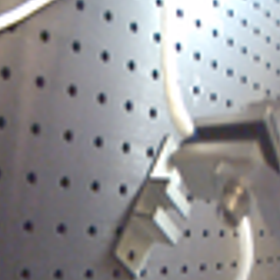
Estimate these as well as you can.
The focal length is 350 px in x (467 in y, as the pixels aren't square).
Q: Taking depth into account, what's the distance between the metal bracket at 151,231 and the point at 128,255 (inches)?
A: 1
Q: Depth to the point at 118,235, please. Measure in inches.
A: 11
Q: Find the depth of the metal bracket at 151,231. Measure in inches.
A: 11
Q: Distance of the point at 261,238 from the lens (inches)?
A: 15
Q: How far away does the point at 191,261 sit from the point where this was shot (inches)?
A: 12
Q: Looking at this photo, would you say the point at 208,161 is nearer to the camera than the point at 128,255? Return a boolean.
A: True
